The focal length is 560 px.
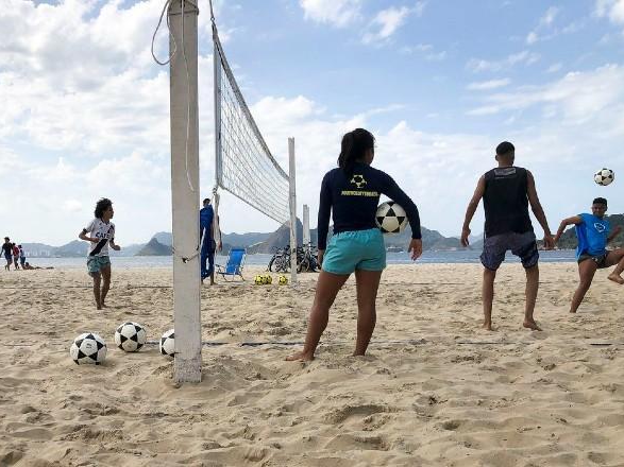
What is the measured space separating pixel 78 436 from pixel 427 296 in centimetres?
605

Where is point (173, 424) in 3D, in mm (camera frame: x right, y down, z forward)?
(-606, 837, 2474)

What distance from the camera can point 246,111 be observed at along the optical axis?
7.90 meters

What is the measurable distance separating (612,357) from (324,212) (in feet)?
6.52

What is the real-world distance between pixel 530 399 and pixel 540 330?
2.10 metres

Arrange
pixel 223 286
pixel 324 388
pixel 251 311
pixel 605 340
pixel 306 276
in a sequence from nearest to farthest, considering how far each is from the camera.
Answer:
pixel 324 388, pixel 605 340, pixel 251 311, pixel 223 286, pixel 306 276

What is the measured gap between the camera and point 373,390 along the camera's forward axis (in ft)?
9.32

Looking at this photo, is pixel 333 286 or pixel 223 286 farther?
pixel 223 286

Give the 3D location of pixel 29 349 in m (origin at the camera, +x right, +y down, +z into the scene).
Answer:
(-2.04, 0.84, 4.08)

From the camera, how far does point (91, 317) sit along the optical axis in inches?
235

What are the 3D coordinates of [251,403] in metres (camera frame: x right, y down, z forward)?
(-0.30, 0.83, 2.75)

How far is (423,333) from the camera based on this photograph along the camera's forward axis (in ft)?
15.1

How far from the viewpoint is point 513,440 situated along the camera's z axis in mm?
2140

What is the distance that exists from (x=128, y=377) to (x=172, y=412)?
0.82 metres

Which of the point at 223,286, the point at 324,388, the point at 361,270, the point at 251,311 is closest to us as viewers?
the point at 324,388

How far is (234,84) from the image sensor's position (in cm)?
716

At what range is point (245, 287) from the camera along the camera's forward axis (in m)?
9.61

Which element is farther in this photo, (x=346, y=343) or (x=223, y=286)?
(x=223, y=286)

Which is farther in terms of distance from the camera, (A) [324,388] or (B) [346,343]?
(B) [346,343]

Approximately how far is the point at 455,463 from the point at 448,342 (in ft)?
7.39

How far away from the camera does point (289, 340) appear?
4.39m

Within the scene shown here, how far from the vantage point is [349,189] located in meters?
3.36

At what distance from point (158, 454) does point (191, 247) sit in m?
1.18
